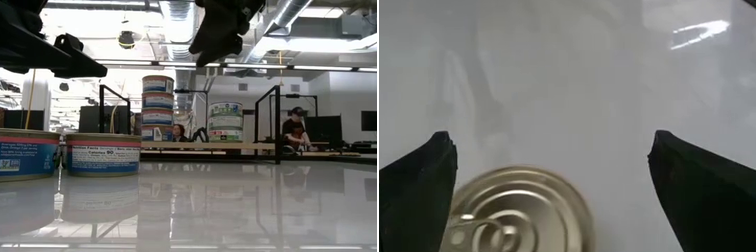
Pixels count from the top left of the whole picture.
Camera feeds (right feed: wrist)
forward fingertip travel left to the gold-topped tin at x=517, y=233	3.8 cm
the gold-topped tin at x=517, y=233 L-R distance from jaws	left by 1.2 cm
